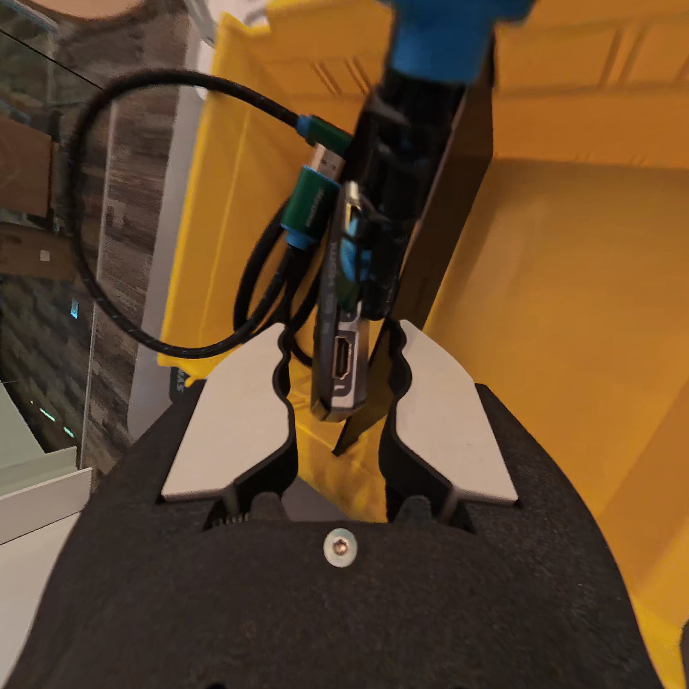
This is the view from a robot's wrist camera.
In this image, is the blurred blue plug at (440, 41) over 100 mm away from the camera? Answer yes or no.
no
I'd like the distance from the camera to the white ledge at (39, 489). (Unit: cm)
about 216.7 cm
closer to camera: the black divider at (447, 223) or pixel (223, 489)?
pixel (223, 489)
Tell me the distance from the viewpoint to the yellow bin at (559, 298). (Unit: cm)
about 16.9 cm
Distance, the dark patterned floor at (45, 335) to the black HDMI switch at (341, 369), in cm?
about 411.4 cm
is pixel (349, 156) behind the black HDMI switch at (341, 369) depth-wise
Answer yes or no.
yes
